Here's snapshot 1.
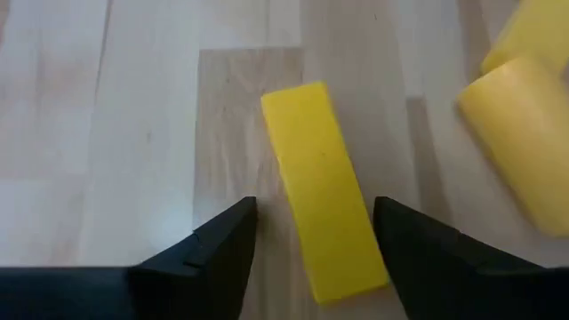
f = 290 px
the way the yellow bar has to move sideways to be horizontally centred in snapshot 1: left.
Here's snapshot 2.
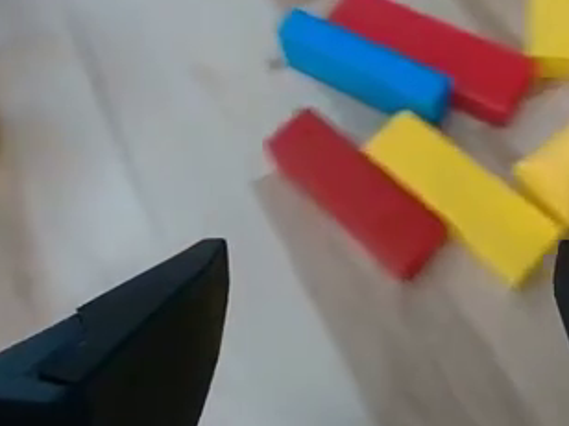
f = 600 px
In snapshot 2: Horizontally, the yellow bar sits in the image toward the right.
